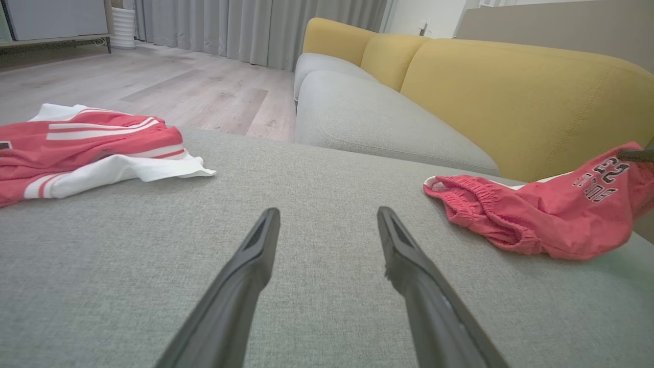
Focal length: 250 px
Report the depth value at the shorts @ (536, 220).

It's 24.5 centimeters away.

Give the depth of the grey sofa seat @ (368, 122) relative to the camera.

It's about 67.8 centimeters away.

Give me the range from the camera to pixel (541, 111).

66.6 centimeters, roughly.

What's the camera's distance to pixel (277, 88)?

I'd say 239.2 centimeters.

